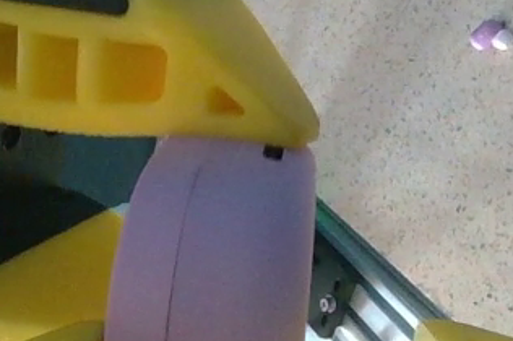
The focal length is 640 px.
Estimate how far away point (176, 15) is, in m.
0.097
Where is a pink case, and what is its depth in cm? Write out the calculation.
Pixel: (211, 270)
Endpoints: (112, 274), (307, 297)
Size in the image = √((307 − 112)² + (297 − 274)²) = 196 px
True size ≈ 2.7 cm
Depth = focal length × true size / size in the image = 640 × 2.7 / 196 = 8.8 cm
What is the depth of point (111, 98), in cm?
10.0
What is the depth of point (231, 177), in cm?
9.1
